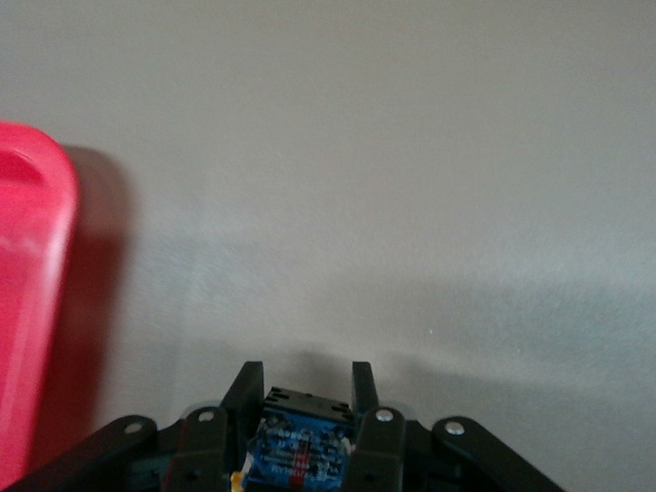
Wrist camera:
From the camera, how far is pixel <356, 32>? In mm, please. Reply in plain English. Pixel <356, 32> appears at a camera distance of 213 millimeters.
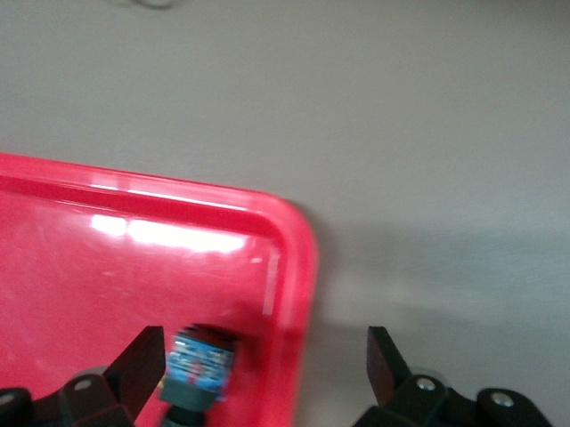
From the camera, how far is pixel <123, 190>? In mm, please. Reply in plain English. Pixel <123, 190> appears at a camera distance of 198 millimeters.
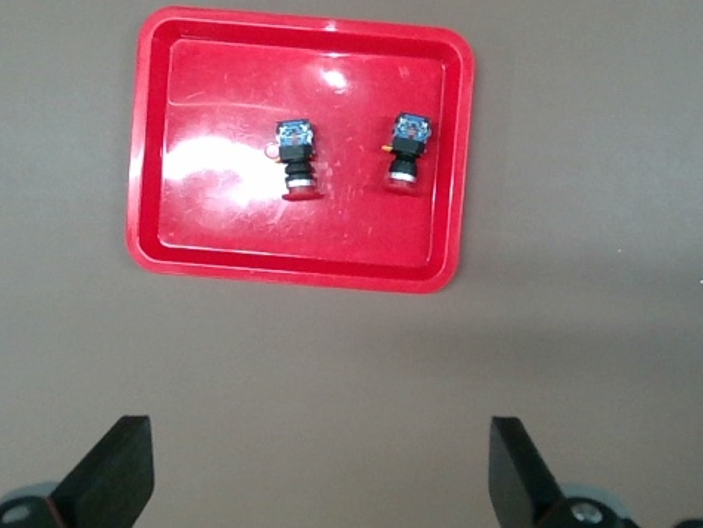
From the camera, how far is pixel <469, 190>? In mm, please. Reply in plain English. Pixel <469, 190> appears at a camera distance of 598 millimeters.
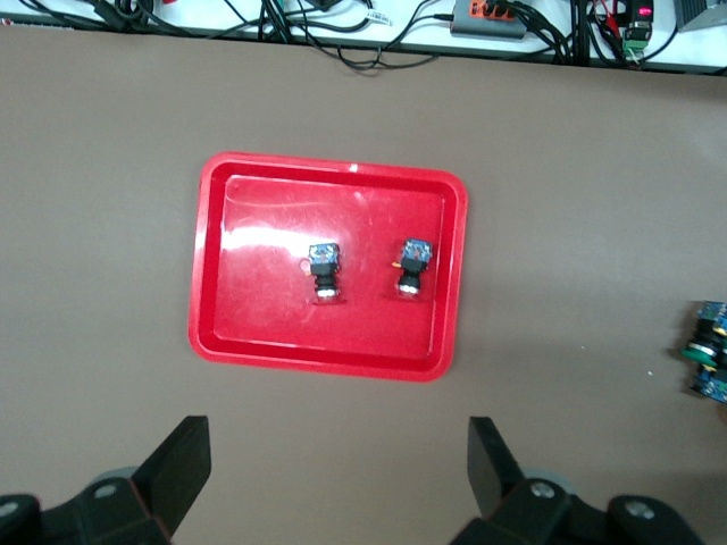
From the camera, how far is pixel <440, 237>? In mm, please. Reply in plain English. Pixel <440, 237> appears at a camera distance of 570 millimeters.
